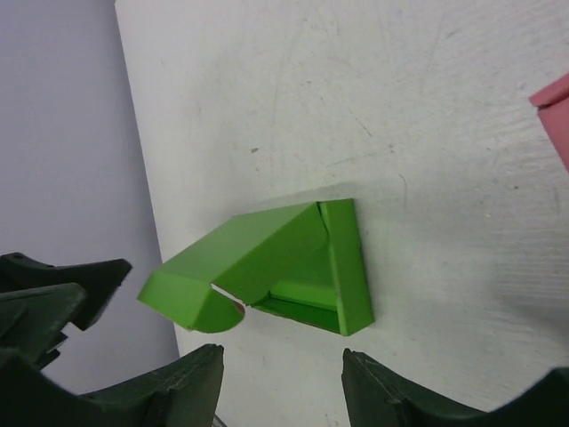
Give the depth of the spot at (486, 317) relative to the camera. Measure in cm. 16.0 cm
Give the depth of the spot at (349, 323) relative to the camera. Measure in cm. 20.6 cm
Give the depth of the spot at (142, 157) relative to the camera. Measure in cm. 65.8 cm
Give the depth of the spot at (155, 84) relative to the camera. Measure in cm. 50.8 cm
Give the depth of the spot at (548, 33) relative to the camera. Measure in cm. 12.3 cm
